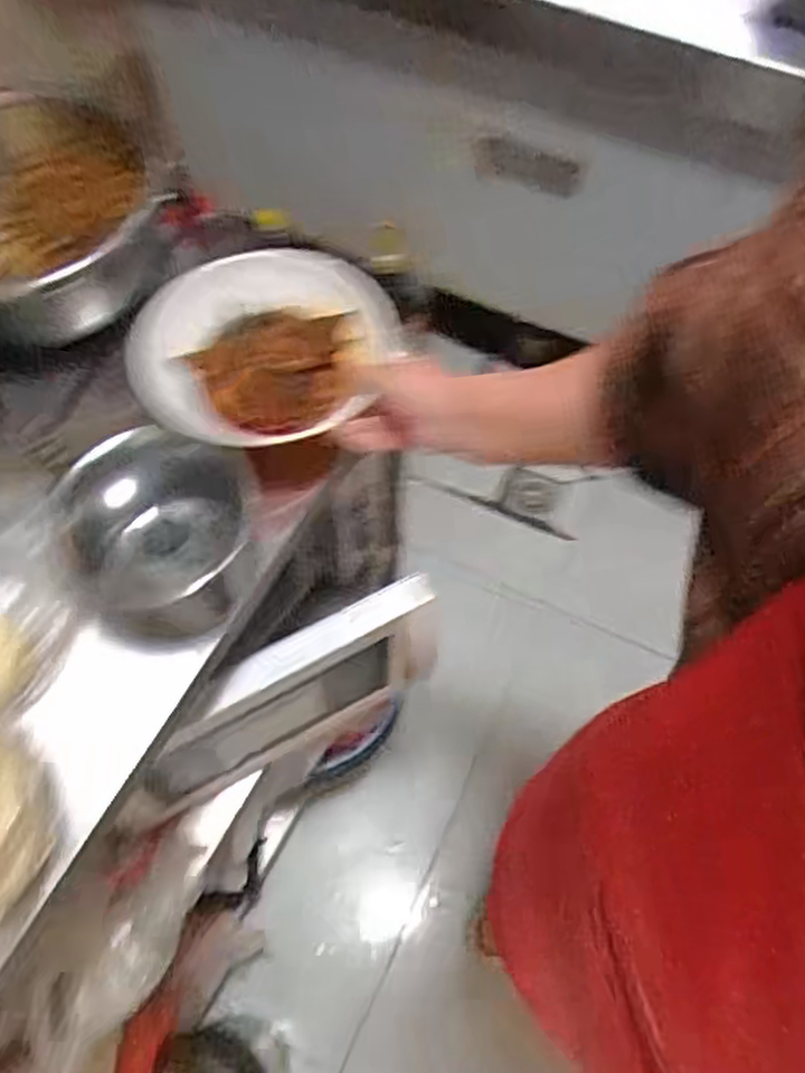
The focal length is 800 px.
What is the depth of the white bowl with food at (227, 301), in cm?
63.3
